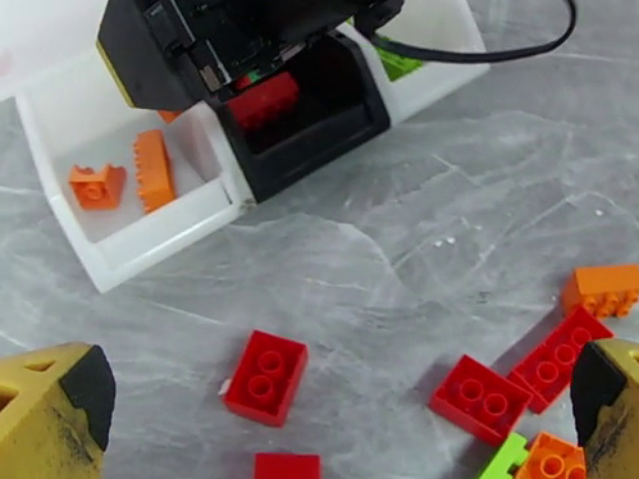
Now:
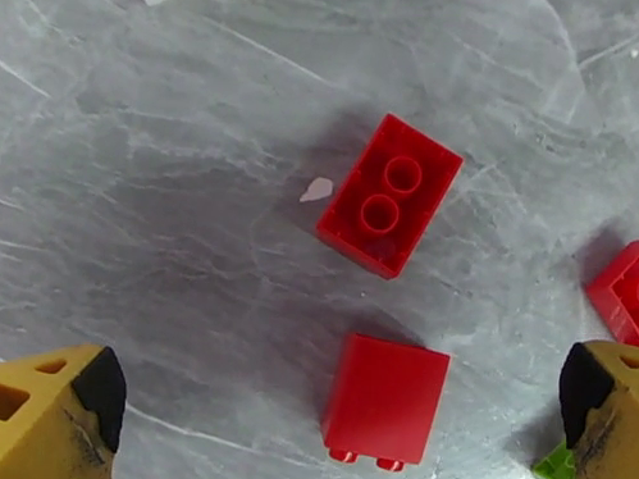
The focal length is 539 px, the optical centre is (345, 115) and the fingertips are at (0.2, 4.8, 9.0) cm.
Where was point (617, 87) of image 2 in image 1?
[427, 271]
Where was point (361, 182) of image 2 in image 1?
[245, 372]
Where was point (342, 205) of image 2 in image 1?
[237, 387]
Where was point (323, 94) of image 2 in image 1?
[219, 330]
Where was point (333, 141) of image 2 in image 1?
[231, 356]
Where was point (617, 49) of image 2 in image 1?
[423, 245]
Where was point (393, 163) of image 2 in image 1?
[263, 356]
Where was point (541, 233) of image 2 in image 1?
[385, 380]
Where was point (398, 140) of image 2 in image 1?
[264, 343]
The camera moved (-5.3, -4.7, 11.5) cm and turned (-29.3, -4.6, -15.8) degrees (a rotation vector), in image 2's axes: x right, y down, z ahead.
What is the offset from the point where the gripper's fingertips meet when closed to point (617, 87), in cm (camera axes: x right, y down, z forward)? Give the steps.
Match in image 1: (427, 271)
Lens distortion: too large to triangulate
Estimated depth ≈ 22.8 cm
Right of the camera ≈ 12.8 cm
Down from the camera ≈ -1.3 cm
From the fingertips = (right, down, depth) - fingertips = (12.8, -1.3, 22.8) - (0.2, 4.8, 9.0) = (12.6, -6.1, 13.8) cm
Between the fingers? no
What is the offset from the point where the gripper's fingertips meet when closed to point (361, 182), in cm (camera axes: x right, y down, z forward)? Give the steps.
Match in image 1: (245, 372)
Lens distortion: too large to triangulate
Estimated depth ≈ 18.6 cm
Right of the camera = (x - centre x) · depth / focal length = (361 - 345) · 18.6 / 539 = 0.6 cm
Down from the camera = (y - centre y) · depth / focal length = (182 - 115) · 18.6 / 539 = 2.3 cm
From the fingertips = (right, down, depth) - fingertips = (0.6, 2.3, 18.6) - (0.2, 4.8, 9.0) = (0.4, -2.5, 9.6) cm
Between the fingers? no
